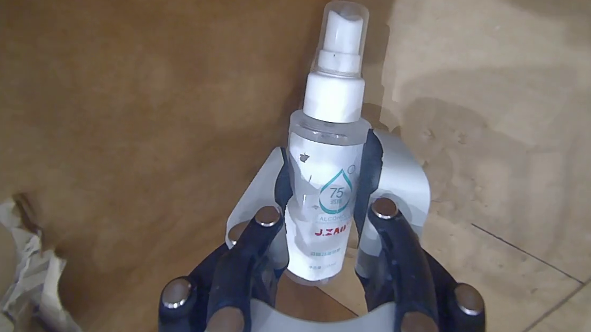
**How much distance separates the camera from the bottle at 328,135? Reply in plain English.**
The bottle at 328,135 is at a depth of 0.109 metres.

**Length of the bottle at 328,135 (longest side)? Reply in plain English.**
The length of the bottle at 328,135 is about 0.132 metres.

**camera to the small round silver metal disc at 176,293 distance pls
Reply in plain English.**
From where the picture was taken, the small round silver metal disc at 176,293 is about 0.068 metres away.

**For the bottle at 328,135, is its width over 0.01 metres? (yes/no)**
Yes.

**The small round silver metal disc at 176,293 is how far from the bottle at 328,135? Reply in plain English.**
Between the bottle at 328,135 and the small round silver metal disc at 176,293, the distance is 0.074 metres.

